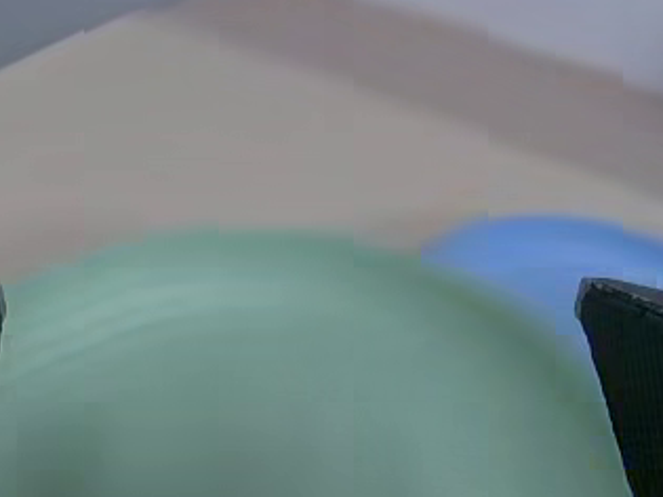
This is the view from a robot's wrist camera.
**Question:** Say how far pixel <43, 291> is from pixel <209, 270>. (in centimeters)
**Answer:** 5.0 centimeters

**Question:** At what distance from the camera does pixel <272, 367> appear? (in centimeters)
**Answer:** 23.6 centimeters

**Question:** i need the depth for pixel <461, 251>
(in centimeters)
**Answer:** 34.4 centimeters

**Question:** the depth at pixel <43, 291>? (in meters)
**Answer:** 0.229 meters

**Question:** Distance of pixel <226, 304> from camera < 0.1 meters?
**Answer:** no

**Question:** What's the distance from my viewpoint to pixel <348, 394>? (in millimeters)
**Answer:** 230 millimeters

